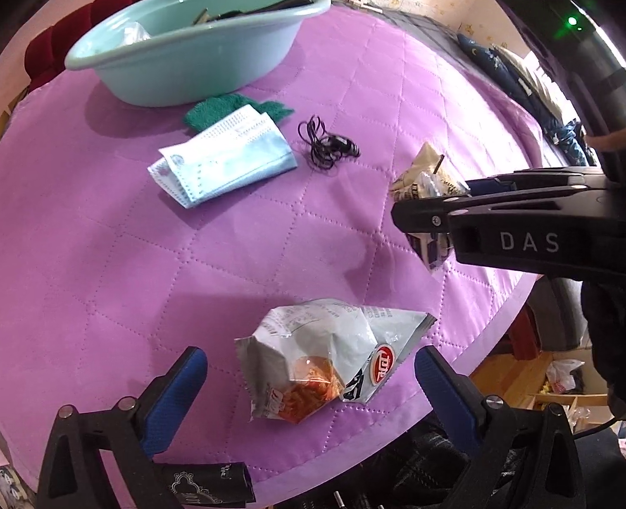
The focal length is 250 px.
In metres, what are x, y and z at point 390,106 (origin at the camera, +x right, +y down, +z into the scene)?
(0.081, -0.157, 0.227)

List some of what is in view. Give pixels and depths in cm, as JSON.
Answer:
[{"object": "silver snack bag", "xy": [317, 354], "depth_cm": 9.4}]

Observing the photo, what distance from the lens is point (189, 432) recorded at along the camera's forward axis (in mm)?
115

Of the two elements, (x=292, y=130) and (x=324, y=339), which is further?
(x=292, y=130)

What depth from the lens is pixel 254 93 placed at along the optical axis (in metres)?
0.210

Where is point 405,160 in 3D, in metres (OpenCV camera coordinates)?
(0.081, -0.084, 0.204)

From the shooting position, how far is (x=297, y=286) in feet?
0.516

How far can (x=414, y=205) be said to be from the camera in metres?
0.132

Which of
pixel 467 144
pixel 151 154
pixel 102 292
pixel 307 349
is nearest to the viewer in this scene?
pixel 307 349

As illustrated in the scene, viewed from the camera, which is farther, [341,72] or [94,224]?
[341,72]

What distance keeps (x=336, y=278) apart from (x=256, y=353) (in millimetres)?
83

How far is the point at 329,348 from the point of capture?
96mm

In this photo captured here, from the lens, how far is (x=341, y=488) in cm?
11.9

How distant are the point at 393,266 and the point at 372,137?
0.389 feet

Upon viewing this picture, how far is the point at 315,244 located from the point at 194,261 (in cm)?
8.0

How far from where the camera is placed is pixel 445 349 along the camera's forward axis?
161 millimetres

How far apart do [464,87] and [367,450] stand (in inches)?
18.82

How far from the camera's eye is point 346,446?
12.8 centimetres
